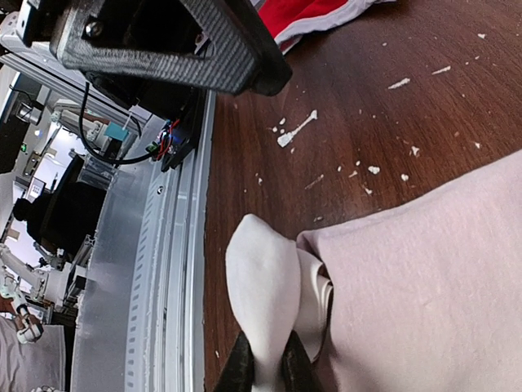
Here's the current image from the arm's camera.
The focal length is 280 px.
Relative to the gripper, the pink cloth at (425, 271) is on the right.
